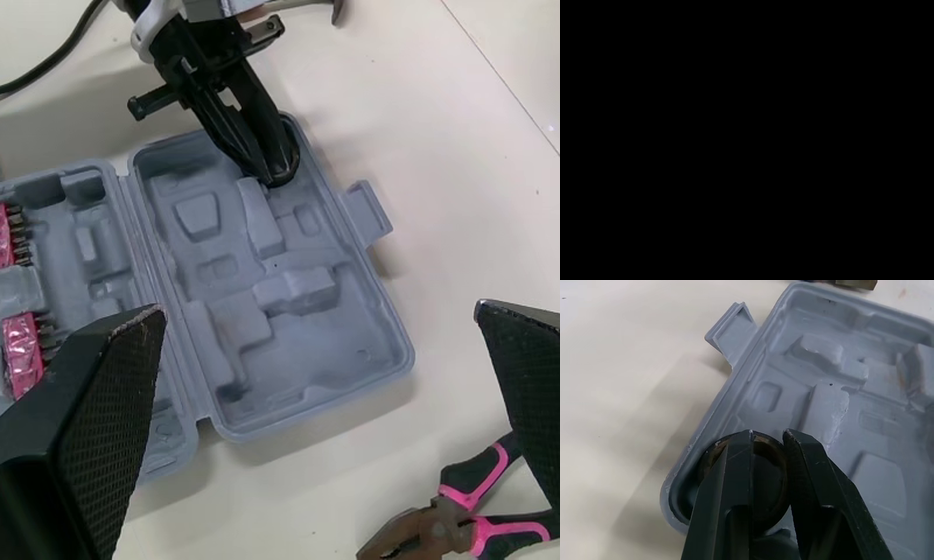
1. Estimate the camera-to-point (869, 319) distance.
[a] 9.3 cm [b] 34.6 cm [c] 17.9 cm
[c]
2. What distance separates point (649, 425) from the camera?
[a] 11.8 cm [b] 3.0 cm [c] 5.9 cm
[a]
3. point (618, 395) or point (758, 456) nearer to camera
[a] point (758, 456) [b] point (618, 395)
[a]
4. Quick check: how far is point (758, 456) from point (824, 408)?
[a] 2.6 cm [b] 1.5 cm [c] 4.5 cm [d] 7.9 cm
[c]
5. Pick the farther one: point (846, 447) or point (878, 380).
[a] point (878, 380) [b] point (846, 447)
[a]
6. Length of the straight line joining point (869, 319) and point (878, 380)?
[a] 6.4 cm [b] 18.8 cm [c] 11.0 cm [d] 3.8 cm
[a]
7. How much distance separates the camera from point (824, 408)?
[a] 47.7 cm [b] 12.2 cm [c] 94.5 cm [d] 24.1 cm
[b]
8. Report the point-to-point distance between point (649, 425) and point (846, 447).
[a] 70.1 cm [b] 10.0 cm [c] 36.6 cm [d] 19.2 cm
[b]
